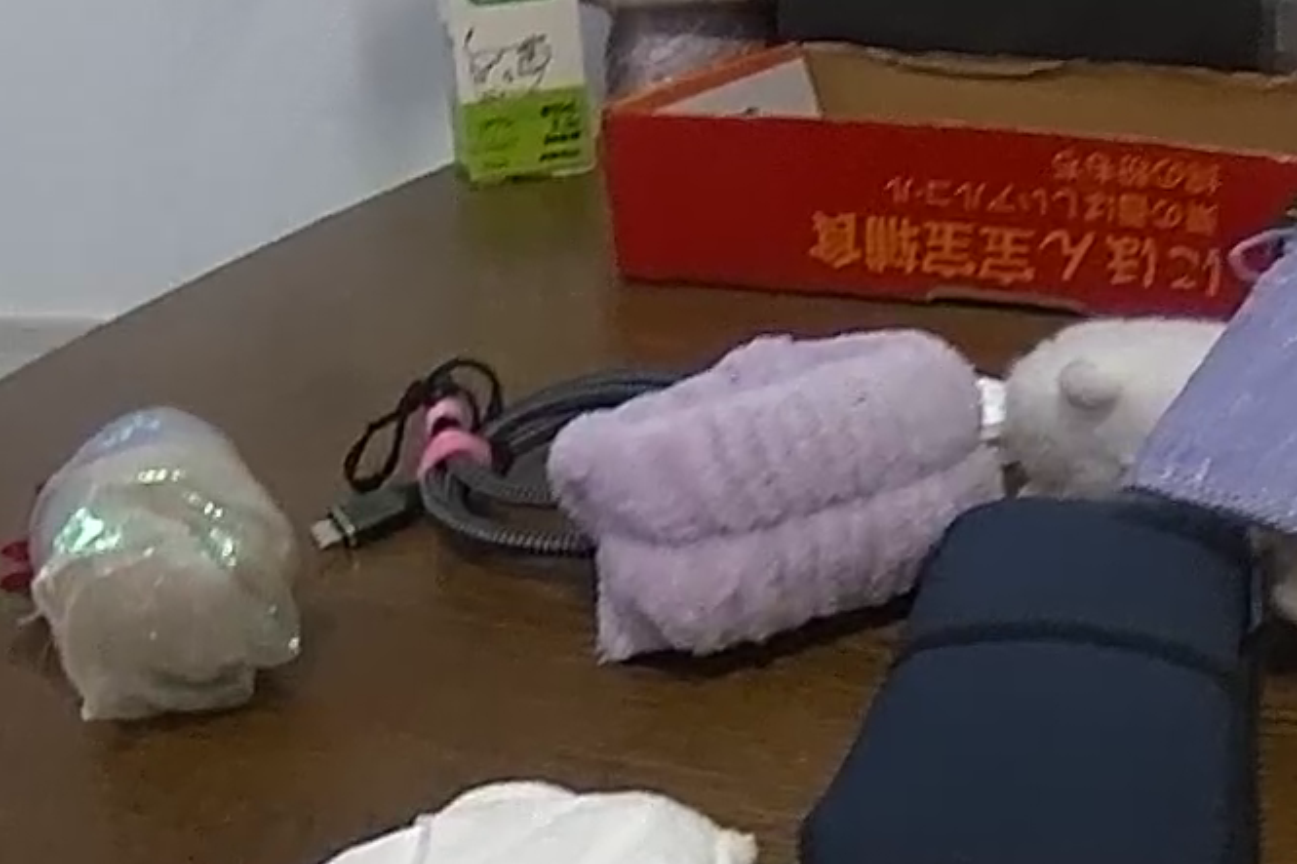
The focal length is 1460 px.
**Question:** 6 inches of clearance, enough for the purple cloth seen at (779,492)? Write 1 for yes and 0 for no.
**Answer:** 1

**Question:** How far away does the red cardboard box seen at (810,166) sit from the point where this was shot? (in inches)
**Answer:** Approx. 20.3 inches

